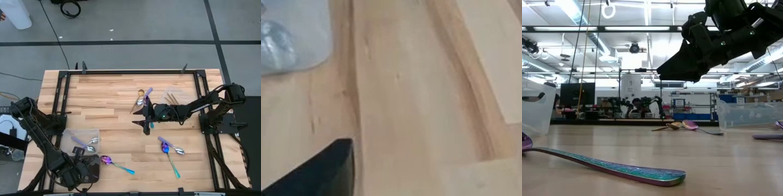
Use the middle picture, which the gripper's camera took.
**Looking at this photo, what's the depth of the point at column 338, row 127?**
The point at column 338, row 127 has a depth from the camera of 29.1 cm.

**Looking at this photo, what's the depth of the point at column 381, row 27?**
The point at column 381, row 27 has a depth from the camera of 37.0 cm.

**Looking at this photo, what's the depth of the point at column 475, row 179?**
The point at column 475, row 179 has a depth from the camera of 25.3 cm.

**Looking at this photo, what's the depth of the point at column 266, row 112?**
The point at column 266, row 112 has a depth from the camera of 30.7 cm.

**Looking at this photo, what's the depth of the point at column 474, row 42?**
The point at column 474, row 42 has a depth from the camera of 34.7 cm.

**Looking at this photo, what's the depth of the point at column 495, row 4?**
The point at column 495, row 4 has a depth from the camera of 38.3 cm.

